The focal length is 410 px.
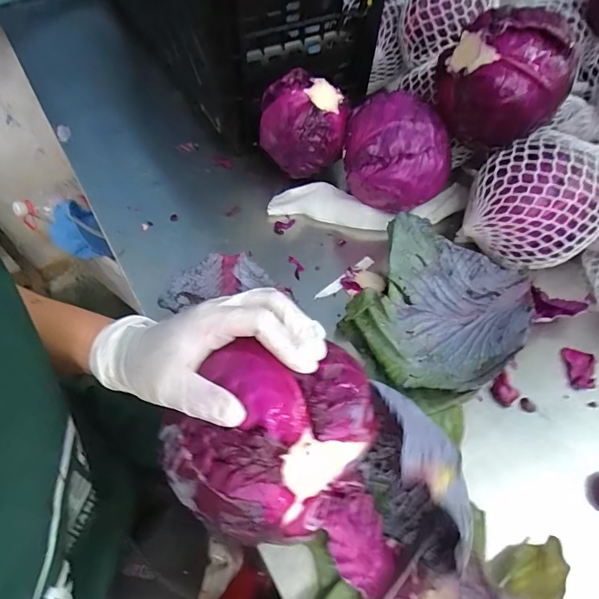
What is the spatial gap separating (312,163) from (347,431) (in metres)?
0.365

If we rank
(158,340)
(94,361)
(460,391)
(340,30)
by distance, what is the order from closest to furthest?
(158,340) → (94,361) → (460,391) → (340,30)

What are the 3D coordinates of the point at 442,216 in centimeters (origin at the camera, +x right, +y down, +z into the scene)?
(18.6, -10.8, 53.8)

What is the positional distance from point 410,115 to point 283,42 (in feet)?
0.682

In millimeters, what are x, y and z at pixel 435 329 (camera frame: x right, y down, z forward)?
(144, 32, 437)

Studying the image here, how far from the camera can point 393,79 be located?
64.2 centimetres

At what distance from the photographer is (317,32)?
1.791 ft

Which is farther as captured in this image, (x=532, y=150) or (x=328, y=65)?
(x=328, y=65)

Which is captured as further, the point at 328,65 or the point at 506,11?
the point at 328,65

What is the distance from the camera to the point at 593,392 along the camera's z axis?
40.6 cm

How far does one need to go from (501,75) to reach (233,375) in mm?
360

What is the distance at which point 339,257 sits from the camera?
19.41 inches

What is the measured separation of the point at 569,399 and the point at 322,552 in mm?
277

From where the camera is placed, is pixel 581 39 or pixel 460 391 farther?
pixel 581 39

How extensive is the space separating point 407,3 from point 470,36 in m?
0.280

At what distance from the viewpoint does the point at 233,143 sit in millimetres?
585

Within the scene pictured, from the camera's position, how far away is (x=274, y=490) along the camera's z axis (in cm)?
23.4

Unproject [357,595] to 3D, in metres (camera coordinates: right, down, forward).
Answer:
(0.042, 0.212, 0.296)

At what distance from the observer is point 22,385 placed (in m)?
0.235

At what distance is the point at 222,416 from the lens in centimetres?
22.7

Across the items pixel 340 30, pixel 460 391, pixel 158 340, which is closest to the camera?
pixel 158 340

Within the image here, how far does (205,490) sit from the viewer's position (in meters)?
0.237

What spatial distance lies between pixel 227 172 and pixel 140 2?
1.261ft
